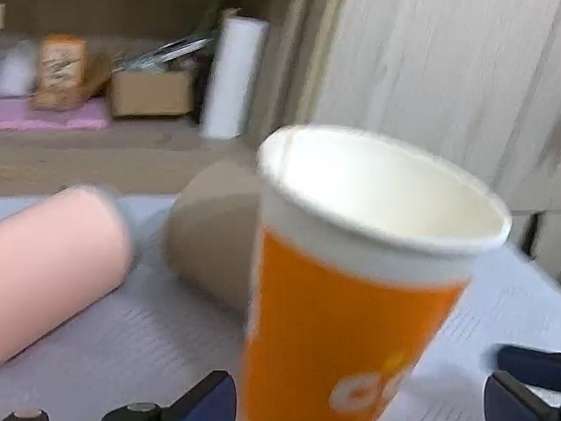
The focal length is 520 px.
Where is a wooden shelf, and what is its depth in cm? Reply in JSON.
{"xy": [126, 3], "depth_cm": 73.6}
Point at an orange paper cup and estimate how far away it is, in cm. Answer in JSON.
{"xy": [349, 303], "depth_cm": 15.9}
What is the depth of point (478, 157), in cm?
84.0
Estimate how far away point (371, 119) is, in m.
0.704
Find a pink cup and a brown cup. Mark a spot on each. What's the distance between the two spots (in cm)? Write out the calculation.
Pink cup: pixel (28, 275), depth ≈ 20.6 cm
Brown cup: pixel (210, 240), depth ≈ 26.9 cm
Offset in the image plane ≈ 7.5 cm
Depth offset = 26.9 - 20.6 = 6.3 cm
Straight-line distance = sqrt(offset in the image plane^2 + depth offset^2) = sqrt(7.5^2 + 6.3^2) = 9.8 cm
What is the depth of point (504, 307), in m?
0.398
